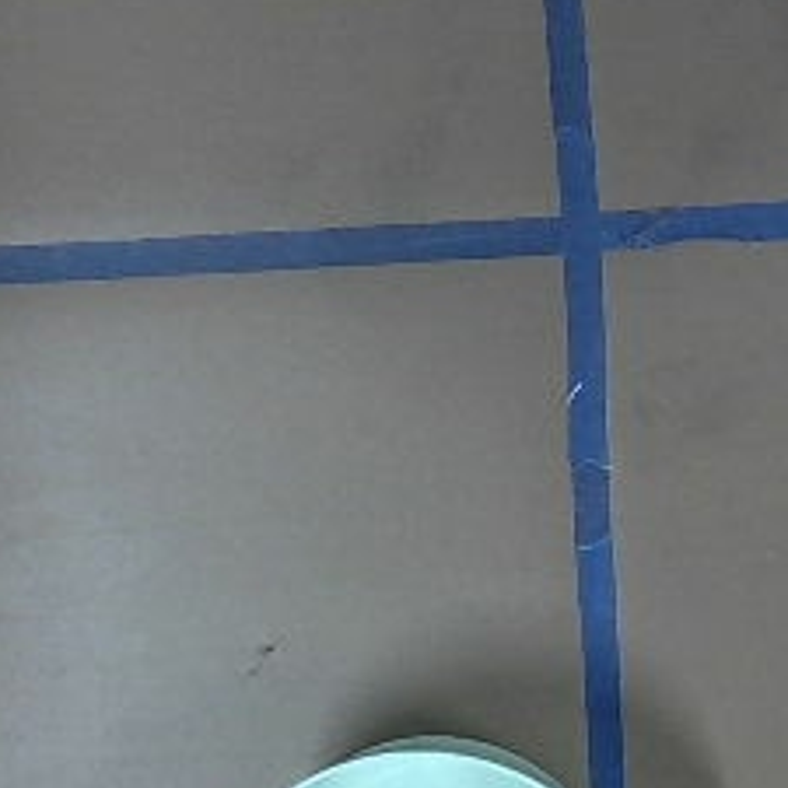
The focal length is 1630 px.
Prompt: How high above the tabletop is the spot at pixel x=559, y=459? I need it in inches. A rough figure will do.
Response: ~0 in.

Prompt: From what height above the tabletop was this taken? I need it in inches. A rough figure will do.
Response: ~17 in.

